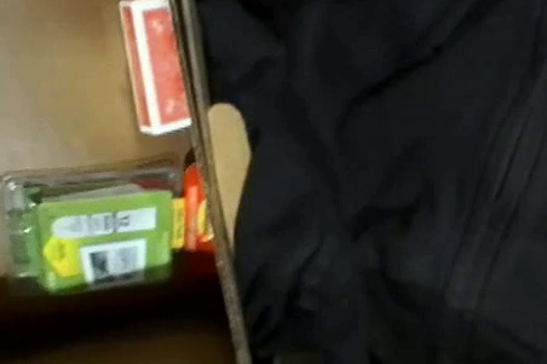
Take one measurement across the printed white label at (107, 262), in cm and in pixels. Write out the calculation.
Real size ~ 4.4 cm
Opposite edges: (82, 265), (145, 259)
Apparent size = sqrt((145 - 82)**2 + (265 - 259)**2) = 63 px
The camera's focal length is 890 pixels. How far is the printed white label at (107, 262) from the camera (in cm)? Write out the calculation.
Distance = focal length * real size / apparent size = 890 * 4.4 / 63 = 62.2 cm
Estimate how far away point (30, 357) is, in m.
0.645
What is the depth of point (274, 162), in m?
0.484
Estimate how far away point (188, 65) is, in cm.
38.8
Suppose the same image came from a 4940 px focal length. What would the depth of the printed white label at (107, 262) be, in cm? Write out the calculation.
Distance = focal length * real size / apparent size = 4940 * 4.4 / 63 = 345.0 cm
